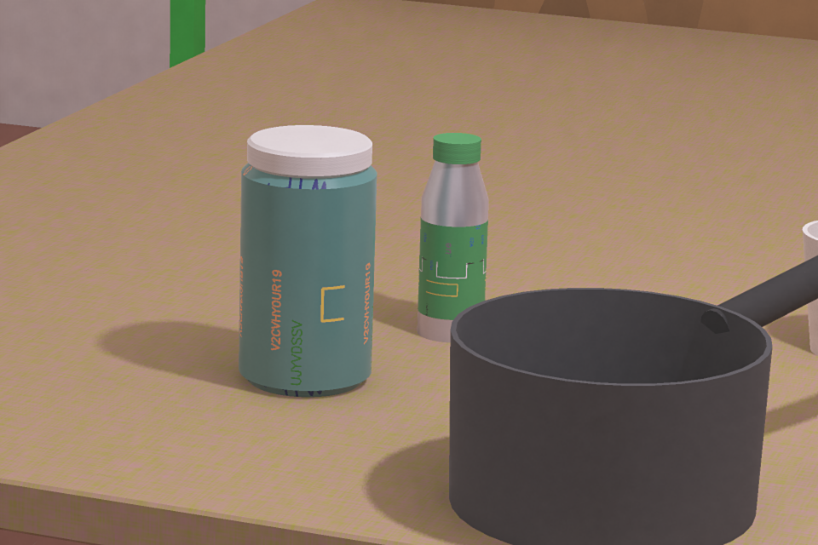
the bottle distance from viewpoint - 5.8 ft.
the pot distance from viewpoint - 4.7 ft.
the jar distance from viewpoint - 5.4 ft.
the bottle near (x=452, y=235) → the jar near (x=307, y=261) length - 0.5 ft.
